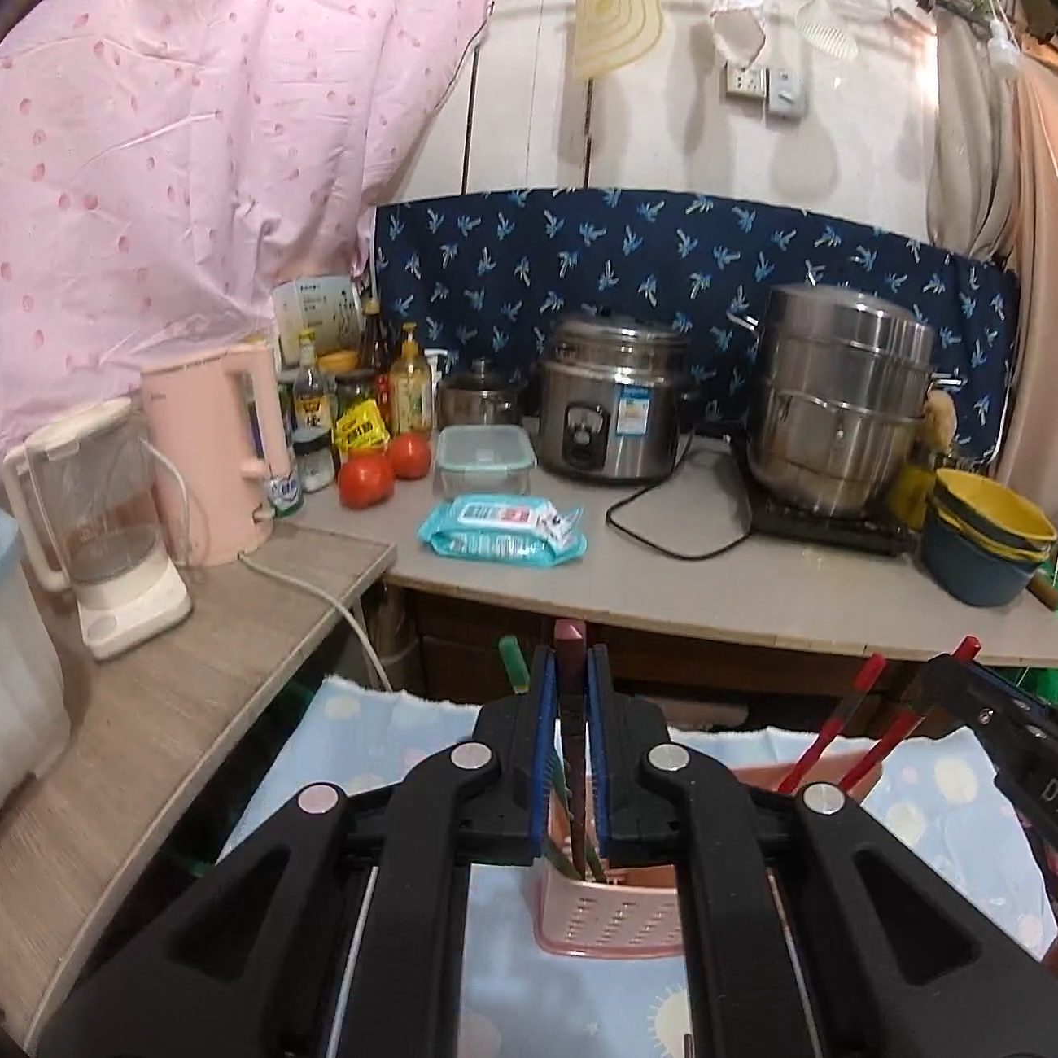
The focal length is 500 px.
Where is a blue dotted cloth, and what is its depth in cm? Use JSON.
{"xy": [956, 784], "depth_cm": 33.6}
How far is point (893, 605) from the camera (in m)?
0.571
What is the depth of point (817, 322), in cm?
57.3
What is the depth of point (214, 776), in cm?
29.9
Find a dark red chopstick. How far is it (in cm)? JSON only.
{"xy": [865, 677], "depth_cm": 21.2}
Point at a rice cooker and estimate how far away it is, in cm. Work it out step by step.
Pixel: (617, 387)
Opposite edges: (614, 481), (621, 316)
Span in the image = sqrt((621 - 614)**2 + (481 - 316)**2) = 165 px
True span ~ 26.2 cm
Depth = focal length * true span / span in the image = 500 * 26.2 / 165 = 79.4 cm
